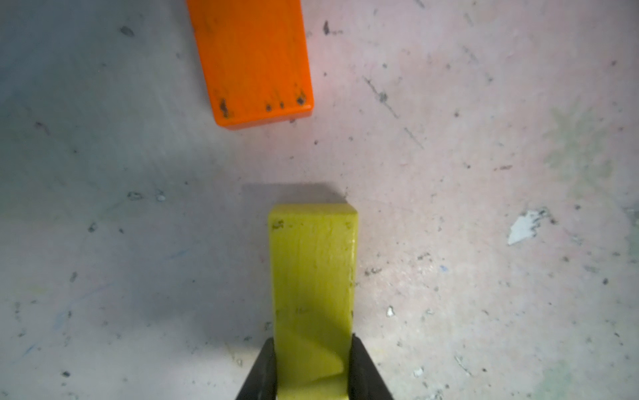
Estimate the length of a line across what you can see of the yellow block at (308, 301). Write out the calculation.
Actual size ≈ 2.7 cm
Edge pixels: (272, 301), (353, 301)
Apparent size = 353 - 272 = 81 px
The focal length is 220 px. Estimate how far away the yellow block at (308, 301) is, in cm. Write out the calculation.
Depth = focal length × actual size / apparent size = 220 × 2.7 / 81 = 7.3 cm
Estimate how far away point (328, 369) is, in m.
0.08
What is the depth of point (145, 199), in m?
0.08
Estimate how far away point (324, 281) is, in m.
0.07
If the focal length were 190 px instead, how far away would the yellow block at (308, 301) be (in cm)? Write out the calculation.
Depth = focal length × actual size / apparent size = 190 × 2.7 / 81 = 6.3 cm
